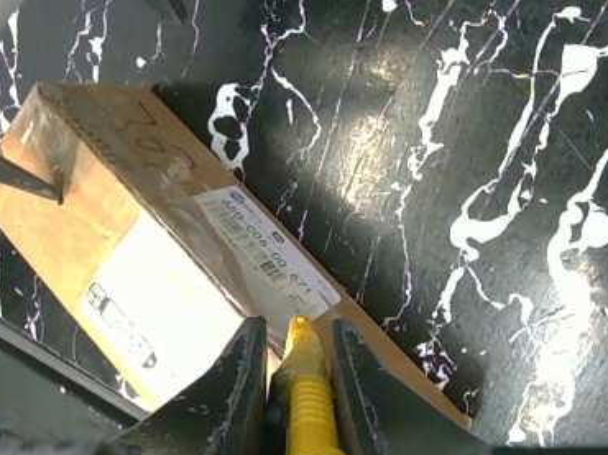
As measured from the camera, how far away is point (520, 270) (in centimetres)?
26.7

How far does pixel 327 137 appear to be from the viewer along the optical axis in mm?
295

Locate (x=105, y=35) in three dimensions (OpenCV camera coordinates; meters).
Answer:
(-0.105, -0.102, 0.343)

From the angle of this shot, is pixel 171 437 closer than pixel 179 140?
Yes

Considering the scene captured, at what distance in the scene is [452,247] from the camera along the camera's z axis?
278 millimetres

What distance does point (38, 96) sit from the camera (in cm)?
27.0

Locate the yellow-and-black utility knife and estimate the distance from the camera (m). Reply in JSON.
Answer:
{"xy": [311, 442], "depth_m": 0.091}

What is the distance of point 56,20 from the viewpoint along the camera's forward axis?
357 millimetres

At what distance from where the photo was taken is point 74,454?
0.111 feet

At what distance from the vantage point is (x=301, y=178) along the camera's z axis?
0.306 metres

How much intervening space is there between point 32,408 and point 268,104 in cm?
27.8

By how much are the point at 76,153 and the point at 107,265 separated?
4.8 cm

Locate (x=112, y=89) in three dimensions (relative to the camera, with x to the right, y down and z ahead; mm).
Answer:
(-91, -65, 306)

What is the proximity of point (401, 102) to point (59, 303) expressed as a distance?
25.2 cm

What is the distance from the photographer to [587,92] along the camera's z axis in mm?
243

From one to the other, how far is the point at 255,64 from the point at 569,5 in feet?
0.454

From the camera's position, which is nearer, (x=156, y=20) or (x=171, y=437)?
(x=171, y=437)

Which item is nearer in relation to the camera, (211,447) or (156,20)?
(211,447)
